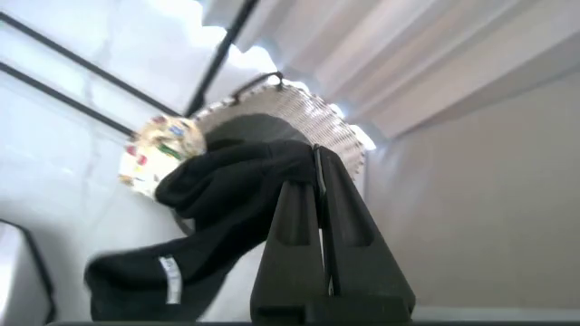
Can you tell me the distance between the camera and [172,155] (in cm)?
50.5

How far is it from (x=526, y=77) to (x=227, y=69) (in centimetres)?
117.7

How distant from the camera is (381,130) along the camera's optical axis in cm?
162.8

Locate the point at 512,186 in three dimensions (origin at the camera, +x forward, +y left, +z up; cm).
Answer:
(93.9, -72.9, -8.3)

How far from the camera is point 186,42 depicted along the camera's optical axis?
117.0 centimetres

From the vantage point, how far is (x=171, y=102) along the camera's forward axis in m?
1.040

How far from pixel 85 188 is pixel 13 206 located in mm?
152

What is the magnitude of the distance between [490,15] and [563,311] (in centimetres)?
100.1

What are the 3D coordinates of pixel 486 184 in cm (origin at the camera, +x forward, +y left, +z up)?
(101.2, -69.2, -7.9)

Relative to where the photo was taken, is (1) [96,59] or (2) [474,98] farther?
(2) [474,98]

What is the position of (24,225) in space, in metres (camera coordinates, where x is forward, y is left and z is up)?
(0.702, 0.647, -0.155)

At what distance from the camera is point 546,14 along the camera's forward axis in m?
1.033

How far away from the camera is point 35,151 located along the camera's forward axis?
0.768 meters

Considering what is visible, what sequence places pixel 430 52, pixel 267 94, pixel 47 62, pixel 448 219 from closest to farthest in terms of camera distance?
pixel 267 94 < pixel 47 62 < pixel 448 219 < pixel 430 52

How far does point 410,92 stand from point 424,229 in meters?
0.721

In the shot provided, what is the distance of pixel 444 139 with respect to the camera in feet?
4.096

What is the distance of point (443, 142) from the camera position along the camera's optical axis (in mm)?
1245

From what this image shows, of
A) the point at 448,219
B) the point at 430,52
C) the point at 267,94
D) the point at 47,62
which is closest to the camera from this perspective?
the point at 267,94

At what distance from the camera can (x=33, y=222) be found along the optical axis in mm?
713

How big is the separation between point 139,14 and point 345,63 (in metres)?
0.913

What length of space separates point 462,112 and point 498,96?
0.464ft

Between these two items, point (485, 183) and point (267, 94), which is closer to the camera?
point (267, 94)

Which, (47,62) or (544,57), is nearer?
(47,62)
